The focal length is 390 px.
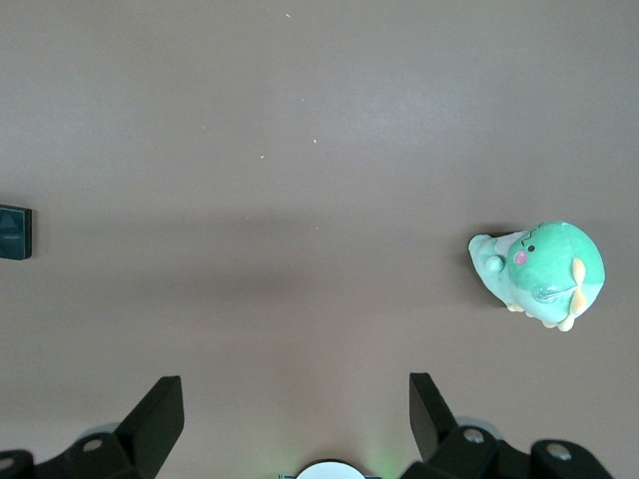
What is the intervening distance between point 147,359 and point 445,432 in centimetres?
66.1

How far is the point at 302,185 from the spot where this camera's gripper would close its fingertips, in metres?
0.46

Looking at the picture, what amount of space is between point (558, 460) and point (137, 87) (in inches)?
25.58

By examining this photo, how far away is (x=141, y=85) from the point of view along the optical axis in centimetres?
57.2

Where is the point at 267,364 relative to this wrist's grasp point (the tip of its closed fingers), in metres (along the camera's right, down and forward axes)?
(-0.083, 0.151, 0.495)

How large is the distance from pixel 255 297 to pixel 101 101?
382 millimetres

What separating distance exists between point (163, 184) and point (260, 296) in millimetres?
235

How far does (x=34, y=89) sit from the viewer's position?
57.6 centimetres

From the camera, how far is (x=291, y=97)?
22.50 inches

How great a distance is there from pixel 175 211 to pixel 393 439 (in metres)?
0.54

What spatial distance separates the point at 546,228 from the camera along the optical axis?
1.505 ft

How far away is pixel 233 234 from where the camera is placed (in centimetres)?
61.5

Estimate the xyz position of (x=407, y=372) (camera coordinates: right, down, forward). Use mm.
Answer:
(146, 224, 656)

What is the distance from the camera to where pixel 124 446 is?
111 millimetres

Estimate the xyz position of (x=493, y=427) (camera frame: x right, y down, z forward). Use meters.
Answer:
(0.303, 0.329, 0.675)

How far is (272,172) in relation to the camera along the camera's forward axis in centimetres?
59.4

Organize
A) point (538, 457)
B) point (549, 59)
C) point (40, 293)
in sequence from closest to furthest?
1. point (538, 457)
2. point (549, 59)
3. point (40, 293)

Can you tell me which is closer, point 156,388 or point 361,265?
point 156,388

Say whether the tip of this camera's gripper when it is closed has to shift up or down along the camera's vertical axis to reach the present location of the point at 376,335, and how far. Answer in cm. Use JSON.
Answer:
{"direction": "down", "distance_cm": 9.8}

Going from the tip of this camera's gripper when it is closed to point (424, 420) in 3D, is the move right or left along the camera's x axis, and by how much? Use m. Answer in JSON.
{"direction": "right", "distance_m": 0.045}

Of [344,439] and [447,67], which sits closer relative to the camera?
[447,67]

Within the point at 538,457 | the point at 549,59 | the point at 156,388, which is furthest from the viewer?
the point at 549,59

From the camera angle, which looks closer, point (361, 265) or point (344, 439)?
point (361, 265)

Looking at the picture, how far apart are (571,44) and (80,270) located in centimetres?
82.9

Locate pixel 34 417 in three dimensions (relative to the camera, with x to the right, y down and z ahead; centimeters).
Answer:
(-51.8, 31.8, 69.0)

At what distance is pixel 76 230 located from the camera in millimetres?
619

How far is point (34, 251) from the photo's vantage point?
0.63 meters
